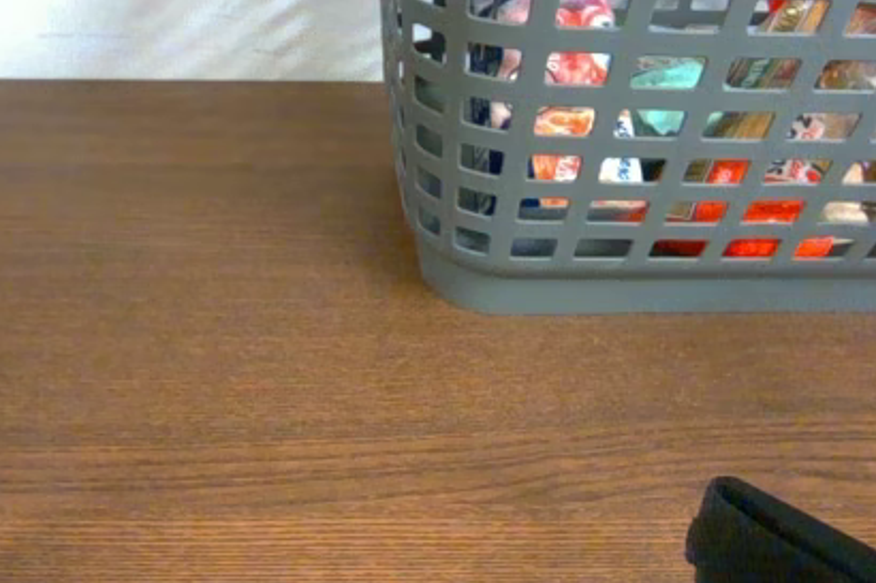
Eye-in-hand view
I need to move sideways to line up with the basket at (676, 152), and the move is thirteen centimetres to the right.
Along the tool axis, the basket sits beyond the tool tip by twenty-one centimetres.
